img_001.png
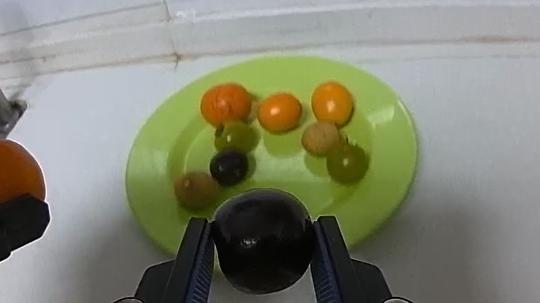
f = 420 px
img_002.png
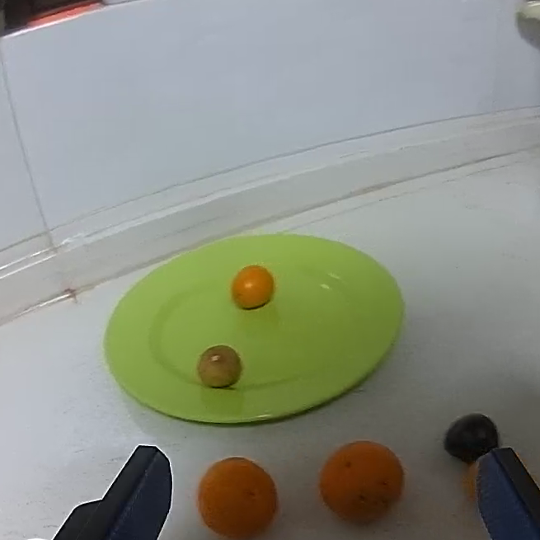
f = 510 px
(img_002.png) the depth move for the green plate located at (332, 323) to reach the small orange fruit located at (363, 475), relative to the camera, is closer
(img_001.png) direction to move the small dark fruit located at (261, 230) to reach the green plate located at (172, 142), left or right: left
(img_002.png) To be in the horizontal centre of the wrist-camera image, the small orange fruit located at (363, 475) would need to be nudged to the left.
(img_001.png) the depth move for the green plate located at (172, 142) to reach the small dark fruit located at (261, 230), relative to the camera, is closer
